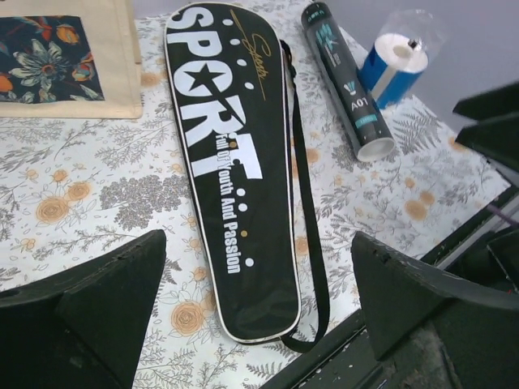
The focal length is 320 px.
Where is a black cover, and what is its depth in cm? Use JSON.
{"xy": [224, 56], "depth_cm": 59.8}
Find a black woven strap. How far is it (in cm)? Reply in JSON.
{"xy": [300, 346], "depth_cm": 37.0}
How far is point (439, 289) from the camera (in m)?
0.080
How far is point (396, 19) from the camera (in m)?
0.582
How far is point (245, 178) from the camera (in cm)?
46.1
